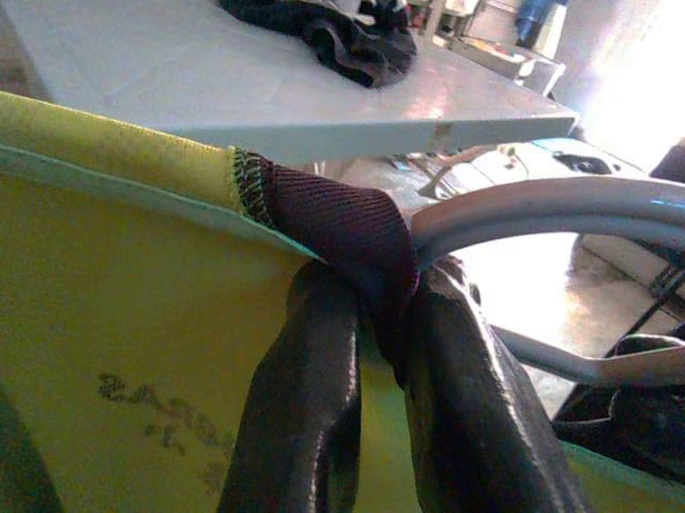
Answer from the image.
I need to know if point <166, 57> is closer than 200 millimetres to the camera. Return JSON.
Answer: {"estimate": false}
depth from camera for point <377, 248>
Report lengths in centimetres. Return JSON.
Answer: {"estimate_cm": 7.4}
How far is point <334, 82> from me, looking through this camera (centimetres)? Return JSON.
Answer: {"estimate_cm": 55.6}
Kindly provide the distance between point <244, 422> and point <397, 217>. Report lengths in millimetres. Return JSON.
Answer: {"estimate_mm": 40}
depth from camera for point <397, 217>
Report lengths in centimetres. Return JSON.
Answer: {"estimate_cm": 7.5}
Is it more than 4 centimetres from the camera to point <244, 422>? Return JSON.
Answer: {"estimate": true}
